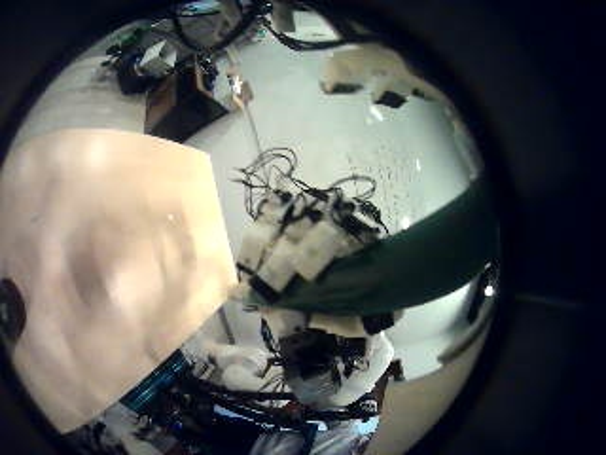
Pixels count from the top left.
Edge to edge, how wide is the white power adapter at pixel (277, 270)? 17 mm
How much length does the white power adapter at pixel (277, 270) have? 29 mm
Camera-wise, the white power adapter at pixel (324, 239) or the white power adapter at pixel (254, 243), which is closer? the white power adapter at pixel (324, 239)
